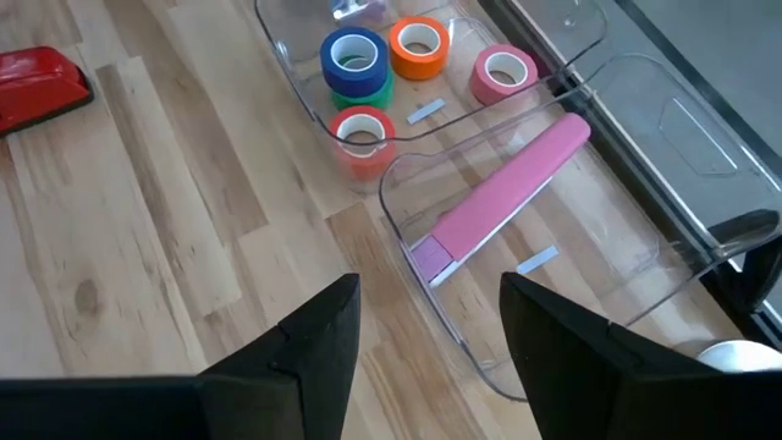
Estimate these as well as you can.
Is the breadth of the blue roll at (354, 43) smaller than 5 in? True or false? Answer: True.
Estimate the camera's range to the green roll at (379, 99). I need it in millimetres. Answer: 380 mm.
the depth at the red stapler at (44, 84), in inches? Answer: 13.6 in.
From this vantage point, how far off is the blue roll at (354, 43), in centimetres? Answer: 36.5 cm.
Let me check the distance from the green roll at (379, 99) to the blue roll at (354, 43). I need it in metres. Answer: 0.054 m.
